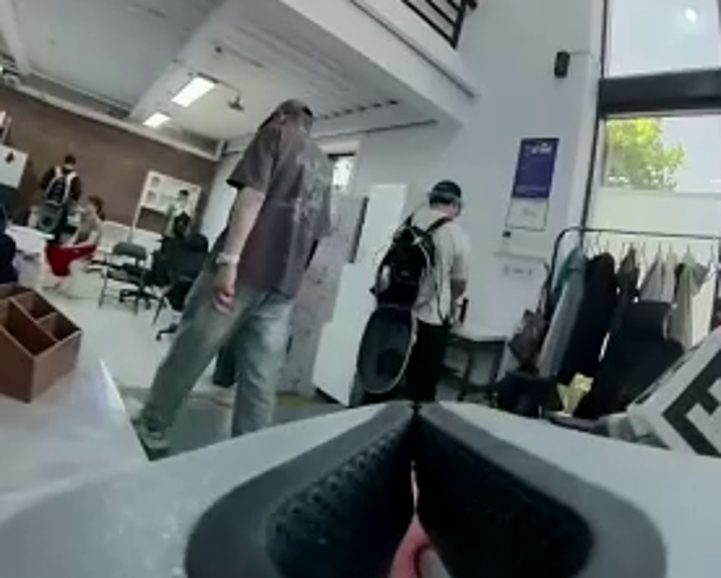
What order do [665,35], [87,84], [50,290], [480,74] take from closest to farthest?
[665,35] < [480,74] < [50,290] < [87,84]

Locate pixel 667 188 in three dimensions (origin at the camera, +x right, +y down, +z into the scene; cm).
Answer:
(203.7, -59.9, 209.5)

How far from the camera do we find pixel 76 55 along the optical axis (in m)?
3.77

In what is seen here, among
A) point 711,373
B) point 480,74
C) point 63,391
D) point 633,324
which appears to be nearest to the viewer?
point 711,373

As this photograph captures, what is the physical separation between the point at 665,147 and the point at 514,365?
6.024 ft

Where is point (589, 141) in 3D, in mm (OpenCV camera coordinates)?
(1633, -1013, 2381)

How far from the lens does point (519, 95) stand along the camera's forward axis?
2662mm

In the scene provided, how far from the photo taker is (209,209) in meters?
5.78

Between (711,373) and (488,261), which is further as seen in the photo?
(488,261)

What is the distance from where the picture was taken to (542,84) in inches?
98.89

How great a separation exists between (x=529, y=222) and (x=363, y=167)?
2004mm

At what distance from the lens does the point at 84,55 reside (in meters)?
3.74

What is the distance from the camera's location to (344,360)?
10.223 ft

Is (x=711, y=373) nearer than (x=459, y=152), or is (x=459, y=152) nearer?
(x=711, y=373)

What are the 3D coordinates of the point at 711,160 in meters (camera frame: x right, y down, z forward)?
(2.268, -0.748, 1.868)

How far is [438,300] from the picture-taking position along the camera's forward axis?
7.028 feet

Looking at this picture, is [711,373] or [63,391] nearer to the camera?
[711,373]

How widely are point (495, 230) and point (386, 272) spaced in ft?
3.34

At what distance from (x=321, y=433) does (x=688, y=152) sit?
119.12 inches

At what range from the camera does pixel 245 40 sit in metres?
2.98

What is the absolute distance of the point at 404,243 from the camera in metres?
2.19

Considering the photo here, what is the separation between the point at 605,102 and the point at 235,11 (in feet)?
9.30

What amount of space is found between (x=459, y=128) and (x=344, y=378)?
2.26m
